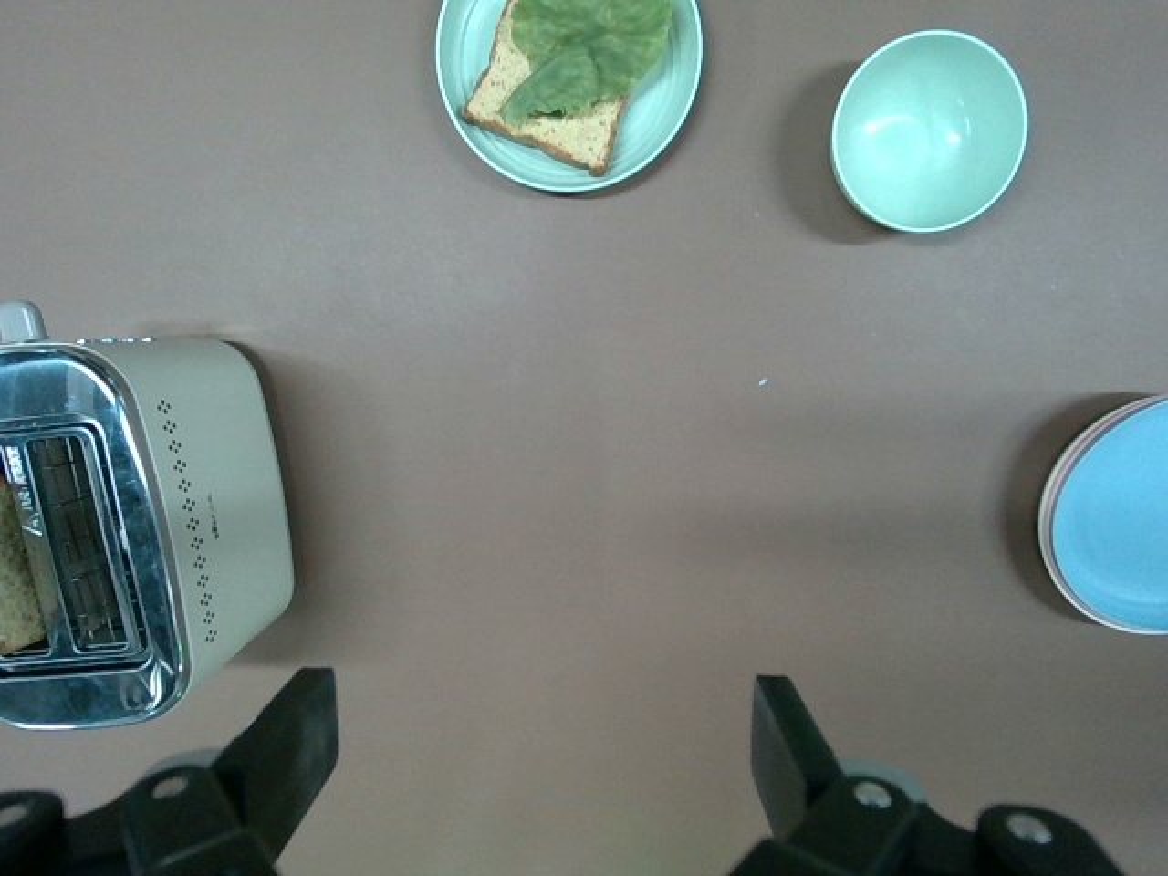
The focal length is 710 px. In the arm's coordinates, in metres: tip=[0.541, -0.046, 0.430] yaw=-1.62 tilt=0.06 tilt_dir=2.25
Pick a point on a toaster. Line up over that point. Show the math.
Toaster: pixel (143, 491)
Where the gripper would land: (600, 454)
Offset right in the picture ≈ -0.277 m
Offset up in the picture ≈ 0.004 m
Picture right, in the arm's axes = (cos(yaw), sin(yaw)) = (cos(-1.62), sin(-1.62)) = (-0.049, -0.999)
Picture up, in the arm's axes = (-sin(yaw), cos(yaw)) = (0.999, -0.049)
Move = offset right × picture right + offset up × picture up = -0.277 × (-0.049, -0.999) + 0.004 × (0.999, -0.049) = (0.018, 0.277) m
New position = tip + move = (0.541, -0.046) + (0.018, 0.277) = (0.559, 0.231) m
Distance to move = √(0.018² + 0.277²) = 0.278 m
Lined up to begin with (within 0.02 m)? 0.278 ≥ 0.02, so no
